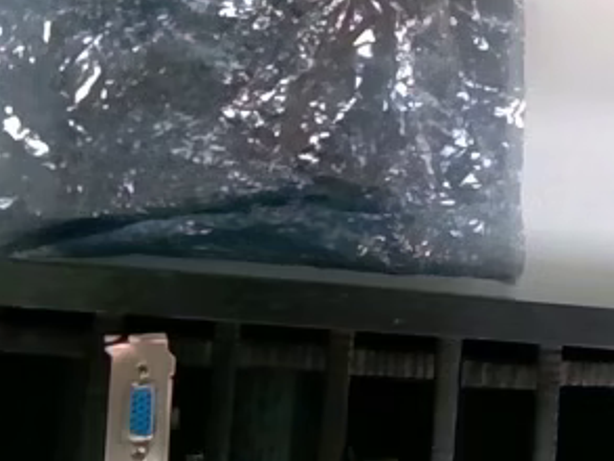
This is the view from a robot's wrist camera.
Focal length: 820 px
* **the spot at (99, 76) vs the spot at (208, 325) nearer:** spot at (208, 325)
* **the spot at (313, 177) / the spot at (36, 327) distance (millimeters):** 132
* **depth at the spot at (321, 139) (millimeters):** 361
* **the spot at (36, 327) distance to camera (millimeters):** 279
* **depth of the spot at (63, 61) (millimeters):** 363
